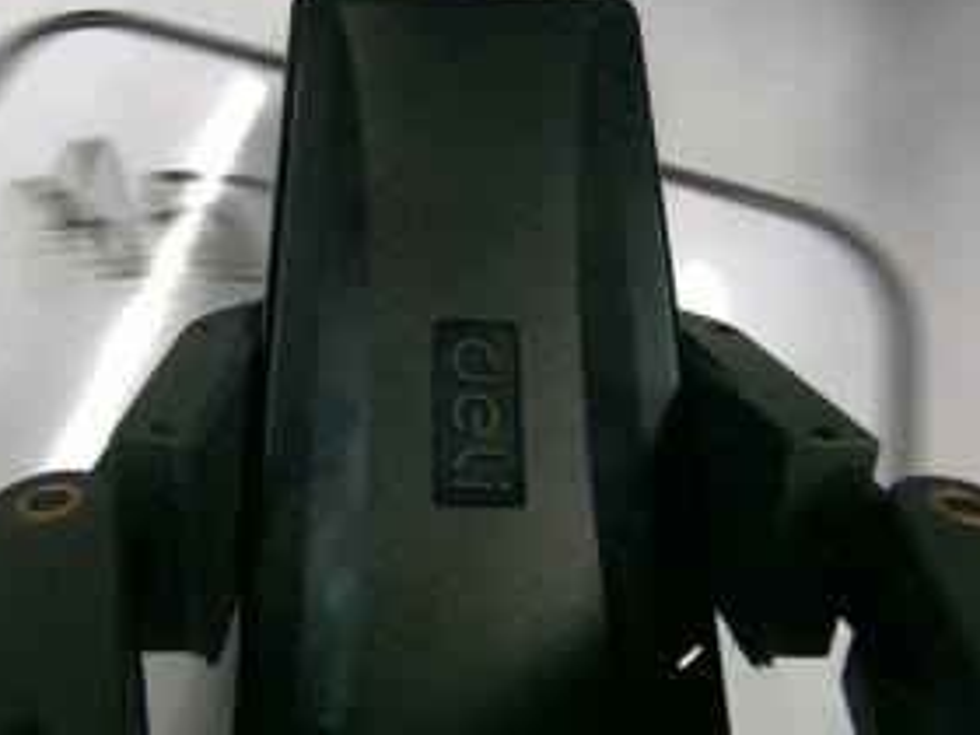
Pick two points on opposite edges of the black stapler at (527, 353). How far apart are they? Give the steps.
Physical size ≈ 4.3 cm
Edges: (267, 353), (677, 353)
Apparent size = 677 - 267 = 410 px
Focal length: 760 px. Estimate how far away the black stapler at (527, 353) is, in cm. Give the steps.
Depth = focal length * physical size / apparent size = 760 * 4.3 / 410 = 8.0 cm
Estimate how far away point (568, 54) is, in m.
0.094
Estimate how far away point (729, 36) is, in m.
0.151
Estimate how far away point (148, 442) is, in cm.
6.2
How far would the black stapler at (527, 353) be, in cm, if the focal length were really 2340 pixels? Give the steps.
Depth = focal length * physical size / apparent size = 2340 * 4.3 / 410 = 24.5 cm
